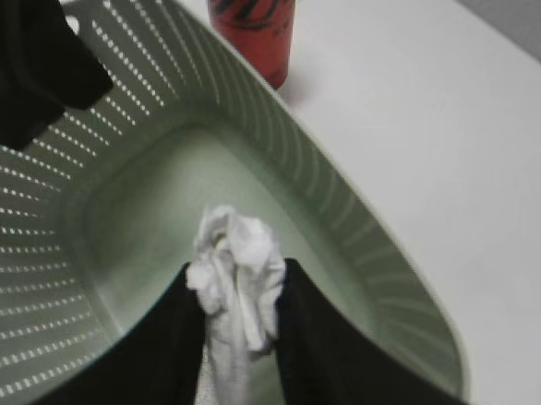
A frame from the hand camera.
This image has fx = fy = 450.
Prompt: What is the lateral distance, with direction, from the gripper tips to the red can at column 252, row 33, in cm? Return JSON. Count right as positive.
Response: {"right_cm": 1.0}

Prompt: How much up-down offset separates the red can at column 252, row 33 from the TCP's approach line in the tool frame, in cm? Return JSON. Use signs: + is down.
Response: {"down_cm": -5.3}

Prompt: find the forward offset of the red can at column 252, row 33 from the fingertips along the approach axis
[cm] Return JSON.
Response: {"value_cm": 20.7}

